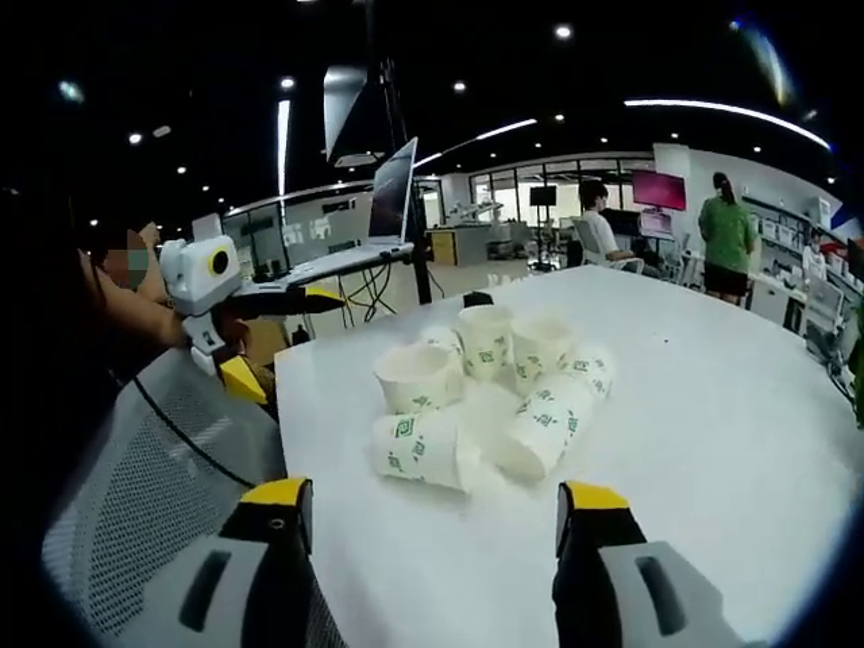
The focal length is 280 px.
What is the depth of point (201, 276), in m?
0.190
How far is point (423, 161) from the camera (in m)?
4.876
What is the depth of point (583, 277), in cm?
86.6
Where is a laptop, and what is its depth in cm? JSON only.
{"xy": [392, 188], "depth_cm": 60.3}
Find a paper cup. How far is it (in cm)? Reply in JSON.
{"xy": [483, 324], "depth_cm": 33.8}
